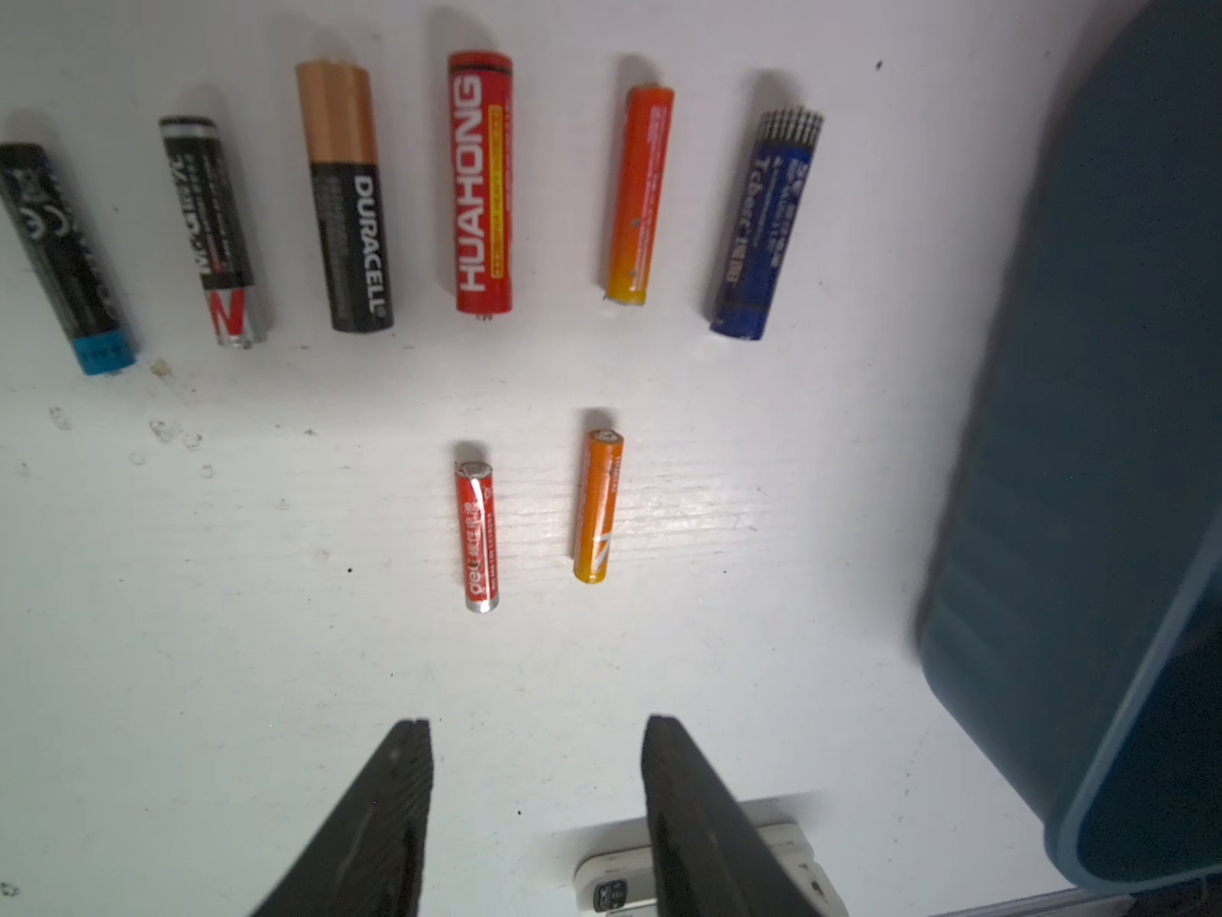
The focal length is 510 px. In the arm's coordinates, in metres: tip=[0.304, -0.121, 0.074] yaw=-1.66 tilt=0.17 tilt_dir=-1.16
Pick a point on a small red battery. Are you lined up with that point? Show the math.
Small red battery: pixel (479, 535)
Where the gripper would land: (511, 545)
Gap right in the picture: about -0.009 m
Gap up in the picture: about 0.010 m
Picture right, in the arm's axes = (cos(yaw), sin(yaw)) = (cos(-1.66), sin(-1.66)) = (-0.089, -0.996)
Picture up, in the arm's axes = (-sin(yaw), cos(yaw)) = (0.996, -0.089)
Move = gap right * picture right + gap up * picture up = -0.009 * (-0.089, -0.996) + 0.010 * (0.996, -0.089) = (0.011, 0.008) m
Target = tip + move = (0.304, -0.121) + (0.011, 0.008) = (0.315, -0.113) m
Length of the move = sqrt(0.011^2 + 0.008^2) = 0.014 m
Lined up (within 0.02 m)? 0.014 < 0.02, so yes
